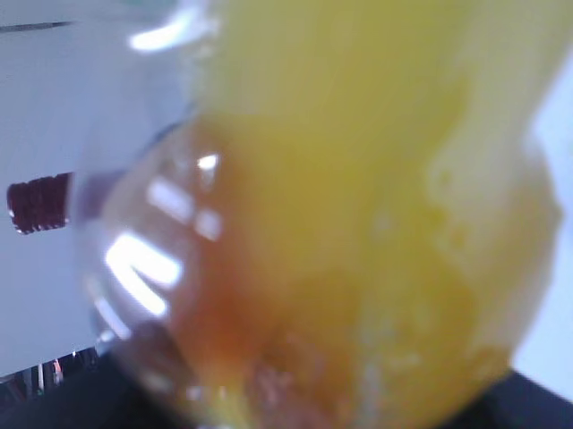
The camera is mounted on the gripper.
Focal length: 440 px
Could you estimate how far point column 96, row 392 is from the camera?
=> 7.0 cm.
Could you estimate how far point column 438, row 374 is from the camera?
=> 8.2 cm.
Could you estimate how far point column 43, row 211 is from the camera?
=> 24.9 cm.
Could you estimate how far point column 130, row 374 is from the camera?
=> 7.6 cm.
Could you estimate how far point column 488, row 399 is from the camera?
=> 6.9 cm.
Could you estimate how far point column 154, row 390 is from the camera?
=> 7.9 cm.
